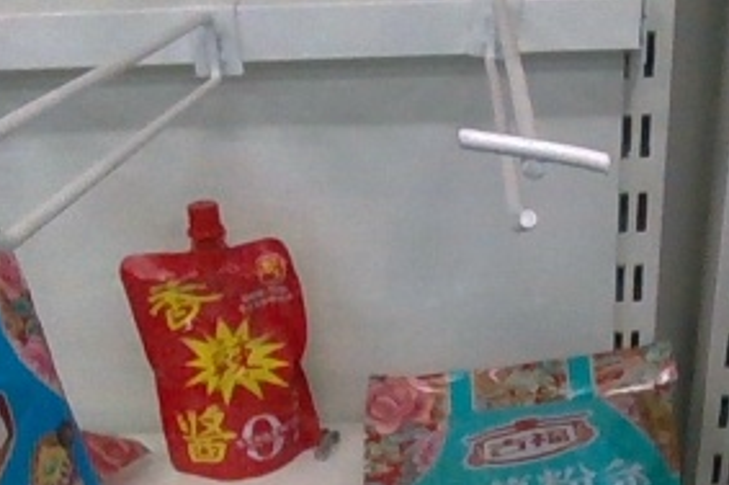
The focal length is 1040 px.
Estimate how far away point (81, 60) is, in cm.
54.7
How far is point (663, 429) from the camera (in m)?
0.62
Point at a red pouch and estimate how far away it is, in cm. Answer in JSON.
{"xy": [217, 308], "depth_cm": 59.8}
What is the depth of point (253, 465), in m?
0.64
